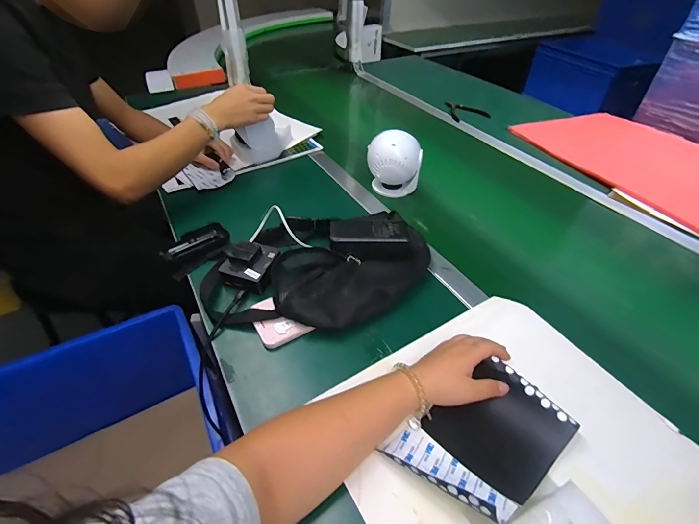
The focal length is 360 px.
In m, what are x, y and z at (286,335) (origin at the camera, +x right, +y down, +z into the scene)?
(-0.086, 0.100, 0.484)

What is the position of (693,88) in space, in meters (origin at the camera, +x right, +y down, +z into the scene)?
(0.889, -0.448, 0.921)

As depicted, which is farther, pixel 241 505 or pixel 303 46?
pixel 303 46

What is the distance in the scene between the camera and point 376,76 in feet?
4.652

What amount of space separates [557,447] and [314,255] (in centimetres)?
39.5

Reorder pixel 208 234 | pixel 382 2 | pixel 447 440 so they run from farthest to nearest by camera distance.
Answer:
pixel 382 2, pixel 208 234, pixel 447 440

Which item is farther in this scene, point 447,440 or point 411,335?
point 411,335

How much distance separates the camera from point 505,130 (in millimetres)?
1014

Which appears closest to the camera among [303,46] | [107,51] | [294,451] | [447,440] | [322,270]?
[294,451]

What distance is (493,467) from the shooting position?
0.366 metres

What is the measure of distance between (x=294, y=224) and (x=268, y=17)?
1.892 m

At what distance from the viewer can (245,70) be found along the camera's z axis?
3.899ft

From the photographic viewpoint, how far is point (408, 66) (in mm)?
1338

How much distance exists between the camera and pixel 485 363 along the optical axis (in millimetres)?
422

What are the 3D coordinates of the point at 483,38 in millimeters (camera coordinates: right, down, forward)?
(812, -1357, 2166)

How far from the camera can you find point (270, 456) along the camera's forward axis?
31.9cm

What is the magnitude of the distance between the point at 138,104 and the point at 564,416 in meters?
1.387

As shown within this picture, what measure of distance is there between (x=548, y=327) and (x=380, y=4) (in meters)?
2.013

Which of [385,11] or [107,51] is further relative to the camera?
[385,11]

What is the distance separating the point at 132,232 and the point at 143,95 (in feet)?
2.041

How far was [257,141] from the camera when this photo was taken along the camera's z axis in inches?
32.20

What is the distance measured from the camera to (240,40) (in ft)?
3.631

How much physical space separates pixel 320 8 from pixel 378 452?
8.134 feet
